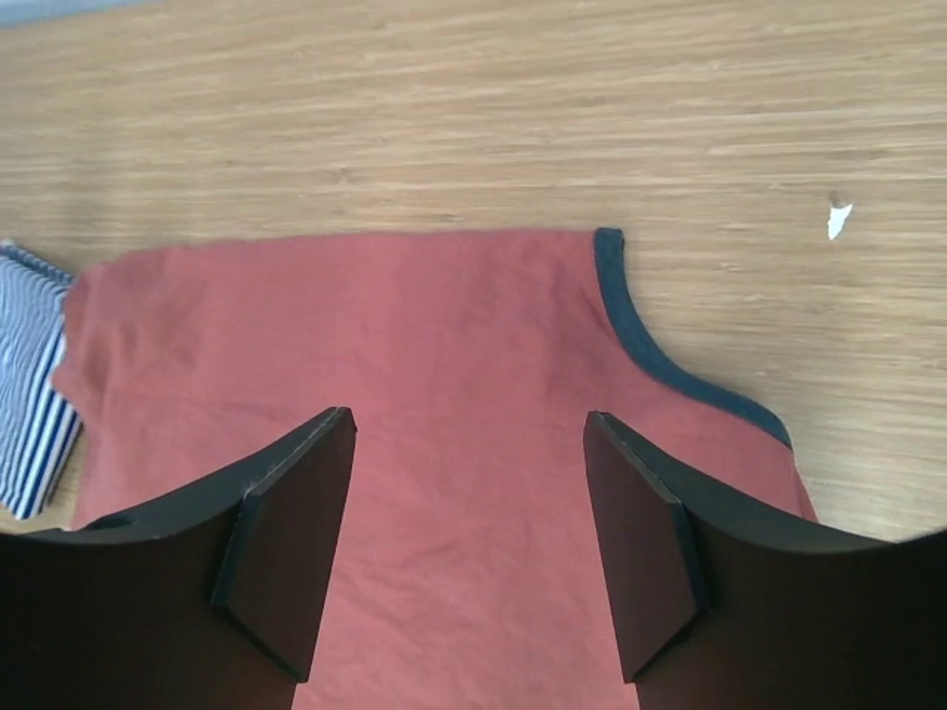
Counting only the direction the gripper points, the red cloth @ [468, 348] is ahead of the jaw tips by 16 cm.
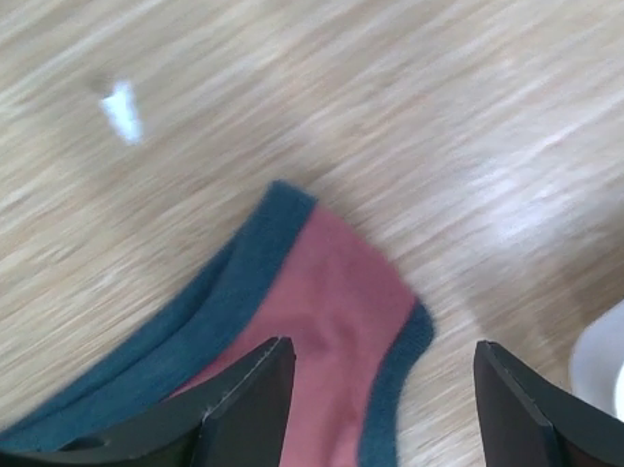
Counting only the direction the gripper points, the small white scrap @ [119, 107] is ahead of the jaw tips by 8 cm.
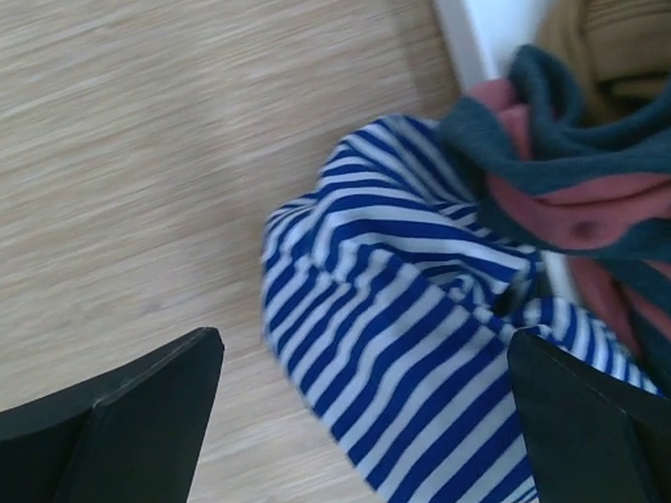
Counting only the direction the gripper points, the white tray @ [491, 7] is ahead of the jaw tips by 15 cm.
